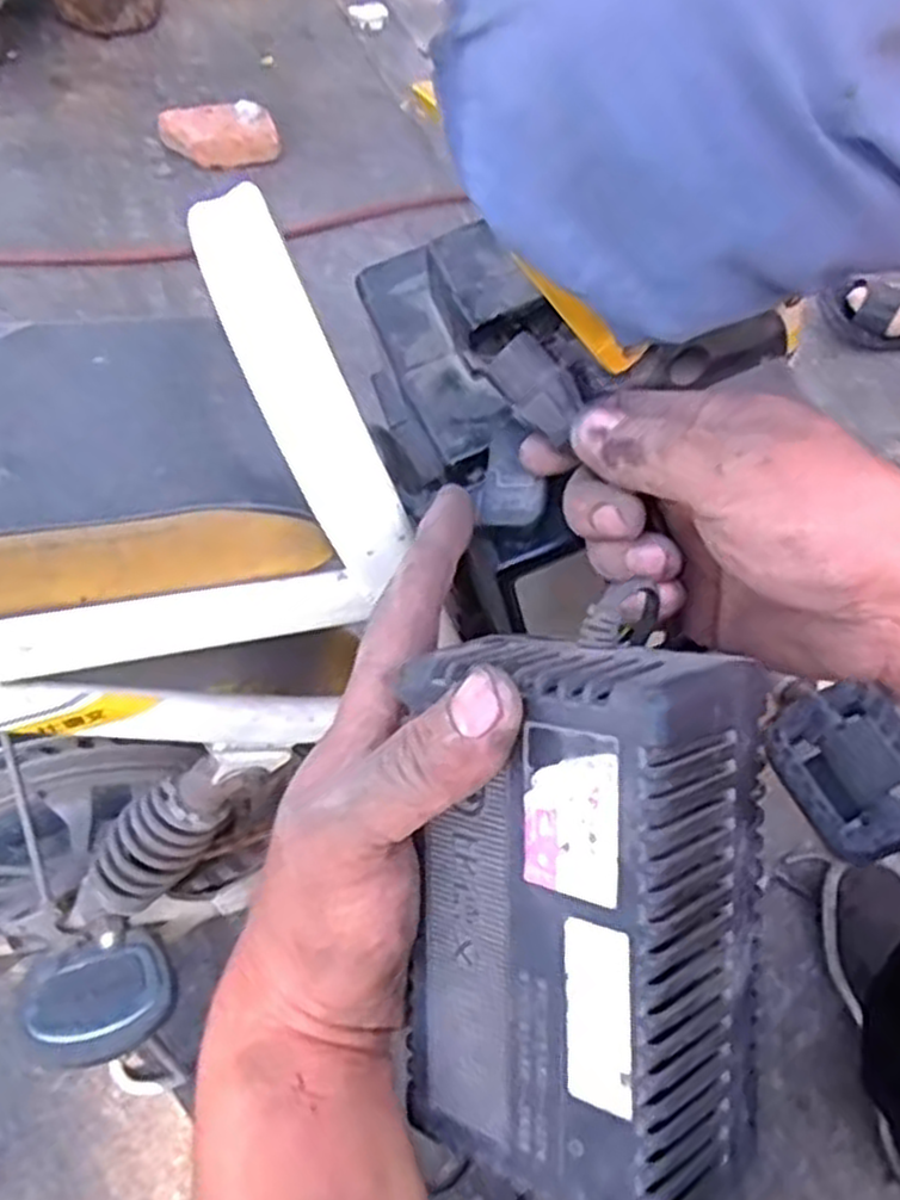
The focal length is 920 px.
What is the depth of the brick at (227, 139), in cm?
154.7
